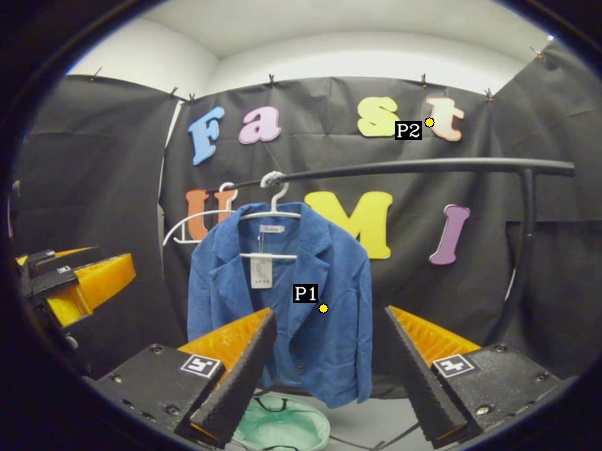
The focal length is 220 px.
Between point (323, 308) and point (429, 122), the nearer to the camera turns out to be point (323, 308).
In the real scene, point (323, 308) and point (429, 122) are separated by 97.0cm, point to point.
